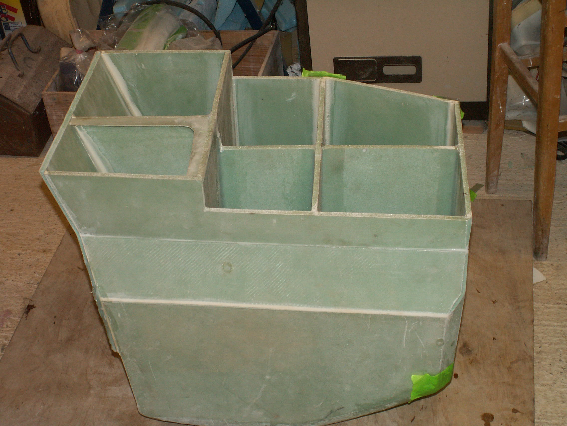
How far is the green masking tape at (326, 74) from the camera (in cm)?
204.5
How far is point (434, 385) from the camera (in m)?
1.86
